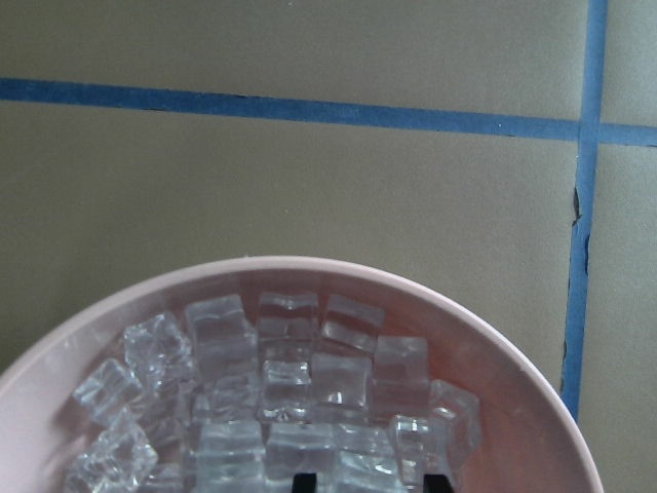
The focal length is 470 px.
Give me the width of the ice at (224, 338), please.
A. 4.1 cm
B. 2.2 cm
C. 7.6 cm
B. 2.2 cm

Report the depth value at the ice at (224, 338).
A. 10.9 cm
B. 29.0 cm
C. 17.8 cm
C. 17.8 cm

